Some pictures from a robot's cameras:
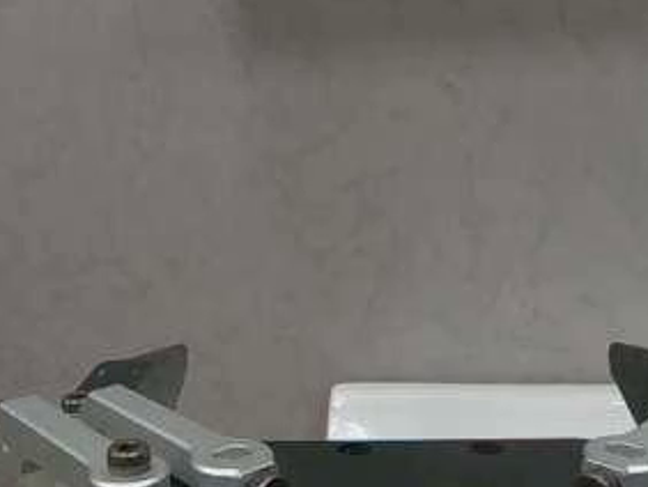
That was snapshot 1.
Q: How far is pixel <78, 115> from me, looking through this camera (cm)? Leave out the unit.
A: 64.8
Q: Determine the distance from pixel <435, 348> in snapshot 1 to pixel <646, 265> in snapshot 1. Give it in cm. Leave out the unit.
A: 15.9
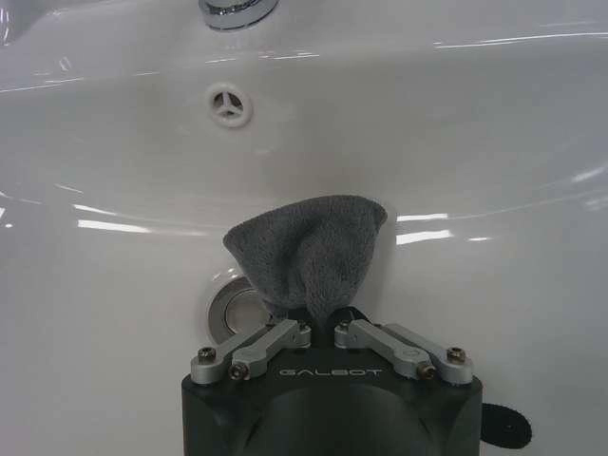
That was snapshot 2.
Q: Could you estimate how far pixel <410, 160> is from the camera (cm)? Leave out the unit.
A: 21.5
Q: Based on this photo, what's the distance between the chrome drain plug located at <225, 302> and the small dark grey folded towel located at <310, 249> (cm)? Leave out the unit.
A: 10.8
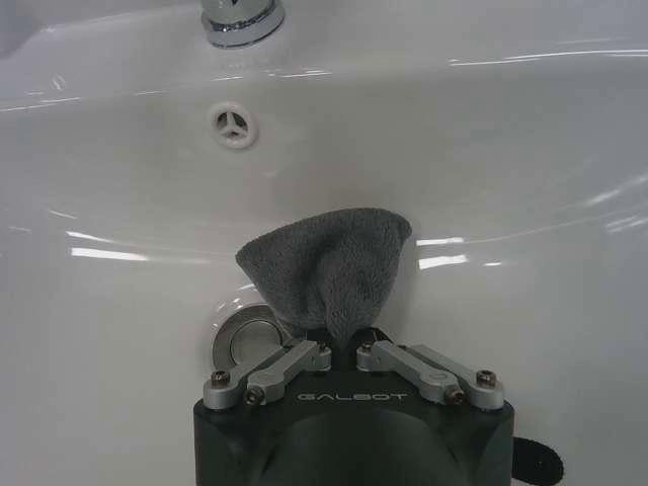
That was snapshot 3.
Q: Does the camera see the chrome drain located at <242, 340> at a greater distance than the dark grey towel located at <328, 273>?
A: Yes.
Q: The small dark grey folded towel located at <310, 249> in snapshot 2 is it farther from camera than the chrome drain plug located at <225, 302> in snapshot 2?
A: No.
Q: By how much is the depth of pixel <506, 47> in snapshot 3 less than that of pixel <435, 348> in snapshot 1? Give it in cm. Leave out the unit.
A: 47.6
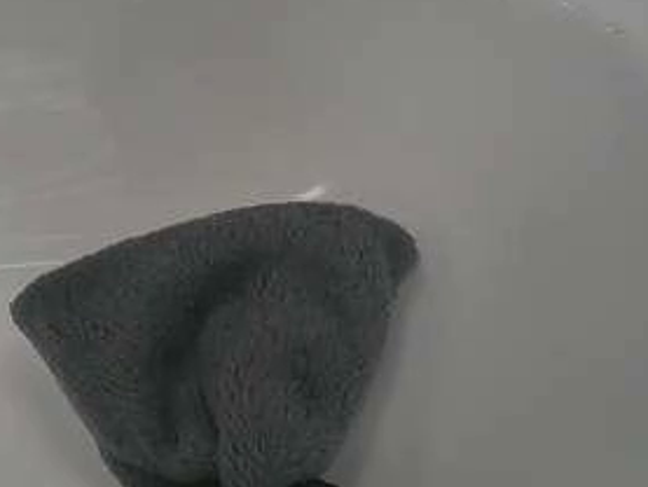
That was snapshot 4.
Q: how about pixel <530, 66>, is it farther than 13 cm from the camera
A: Yes.
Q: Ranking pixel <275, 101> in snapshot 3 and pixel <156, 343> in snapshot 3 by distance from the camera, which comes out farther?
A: pixel <156, 343> in snapshot 3
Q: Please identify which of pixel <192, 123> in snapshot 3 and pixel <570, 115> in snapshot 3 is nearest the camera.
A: pixel <570, 115> in snapshot 3
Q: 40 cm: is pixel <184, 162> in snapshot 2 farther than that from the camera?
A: No.
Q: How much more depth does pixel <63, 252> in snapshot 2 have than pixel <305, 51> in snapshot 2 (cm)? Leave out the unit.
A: 10.2
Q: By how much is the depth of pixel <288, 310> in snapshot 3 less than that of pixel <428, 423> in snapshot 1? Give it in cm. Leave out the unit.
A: 45.2
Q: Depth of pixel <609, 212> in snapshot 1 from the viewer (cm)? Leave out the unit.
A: 61.4
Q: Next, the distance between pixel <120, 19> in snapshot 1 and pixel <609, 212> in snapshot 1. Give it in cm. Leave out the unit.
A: 36.4
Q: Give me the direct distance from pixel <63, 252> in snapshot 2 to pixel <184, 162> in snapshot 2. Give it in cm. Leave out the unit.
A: 13.7
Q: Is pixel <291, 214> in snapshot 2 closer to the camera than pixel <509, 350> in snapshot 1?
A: Yes.
